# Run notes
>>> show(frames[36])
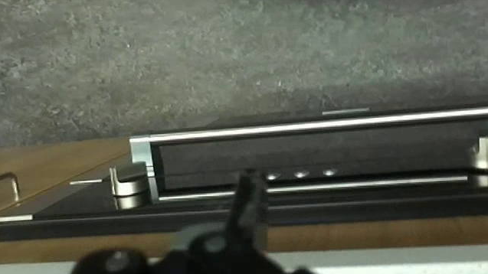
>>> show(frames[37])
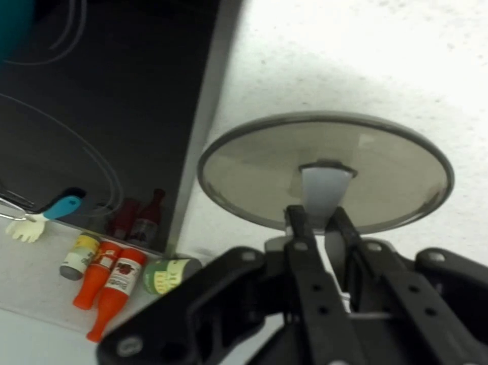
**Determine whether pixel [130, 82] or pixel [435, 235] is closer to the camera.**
pixel [130, 82]

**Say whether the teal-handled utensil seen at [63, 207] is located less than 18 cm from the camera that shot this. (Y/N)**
N

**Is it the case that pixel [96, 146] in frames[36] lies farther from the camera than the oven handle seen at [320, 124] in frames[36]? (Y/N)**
Y

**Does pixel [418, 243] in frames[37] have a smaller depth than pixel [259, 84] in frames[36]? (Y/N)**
Y

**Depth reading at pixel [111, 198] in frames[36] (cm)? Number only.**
62.8

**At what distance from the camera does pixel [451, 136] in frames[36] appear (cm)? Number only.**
61.2

